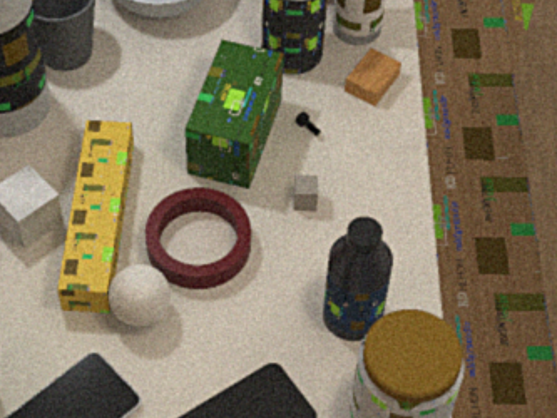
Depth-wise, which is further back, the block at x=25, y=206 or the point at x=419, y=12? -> the point at x=419, y=12
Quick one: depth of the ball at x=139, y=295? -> approx. 3.8 ft
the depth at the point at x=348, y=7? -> approx. 4.5 ft
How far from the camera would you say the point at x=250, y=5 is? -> approx. 4.7 ft
